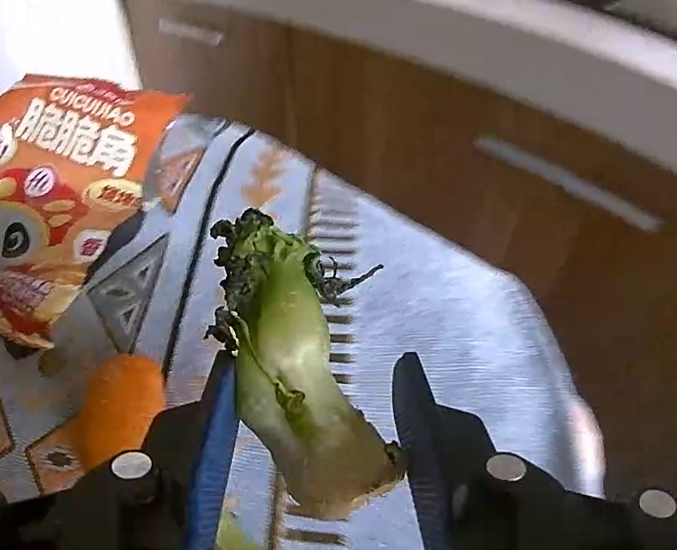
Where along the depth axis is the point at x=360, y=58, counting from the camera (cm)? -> Roughly 40.7 centimetres.
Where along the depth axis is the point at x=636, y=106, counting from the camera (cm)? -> Roughly 25.1 centimetres.
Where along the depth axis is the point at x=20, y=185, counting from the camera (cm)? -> Roughly 14.5 centimetres.
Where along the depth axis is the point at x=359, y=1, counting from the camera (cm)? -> Roughly 35.9 centimetres.
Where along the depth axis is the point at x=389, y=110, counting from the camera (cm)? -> Roughly 42.0 centimetres.
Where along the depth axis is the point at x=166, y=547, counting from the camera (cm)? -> Roughly 6.5 centimetres.
